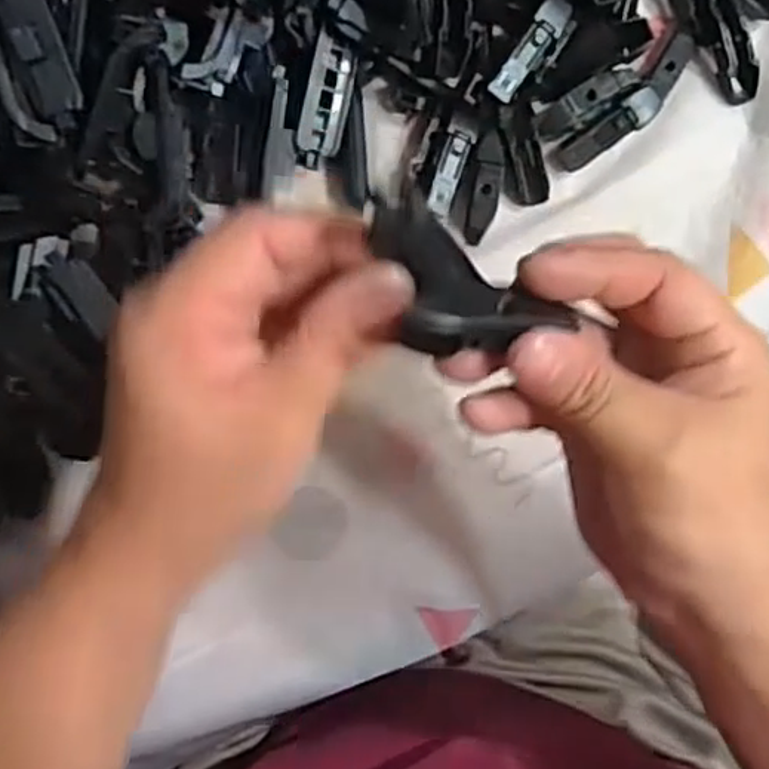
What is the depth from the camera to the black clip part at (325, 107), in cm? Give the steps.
Edges: (339, 40), (310, 168)
Actual size across the view ≈ 5.7 cm
Size in the image = √((339 − 310)² + (168 − 40)²) = 131 px
Focal length ≈ 870 px
Distance = focal length × actual size / size in the image = 870 × 5.7 / 131 = 37.9 cm
